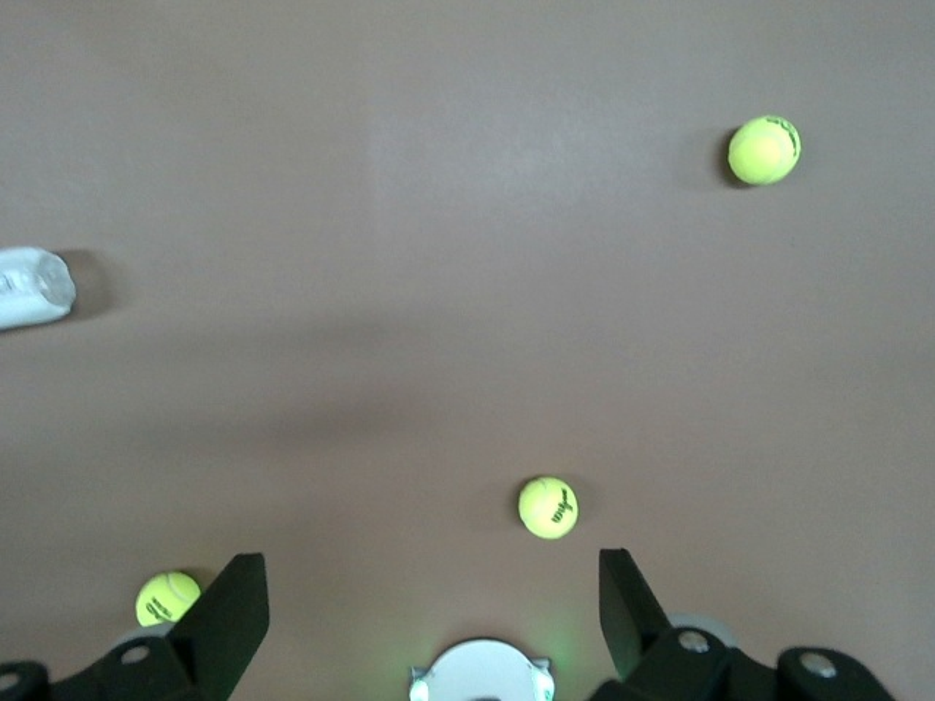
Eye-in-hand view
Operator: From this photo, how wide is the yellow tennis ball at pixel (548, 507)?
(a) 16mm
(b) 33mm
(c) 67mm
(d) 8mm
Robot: c
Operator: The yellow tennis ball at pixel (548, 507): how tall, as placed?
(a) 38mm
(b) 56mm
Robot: b
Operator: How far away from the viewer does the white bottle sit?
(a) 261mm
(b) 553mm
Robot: b
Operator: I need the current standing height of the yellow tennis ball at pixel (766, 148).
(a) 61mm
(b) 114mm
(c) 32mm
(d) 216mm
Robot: a
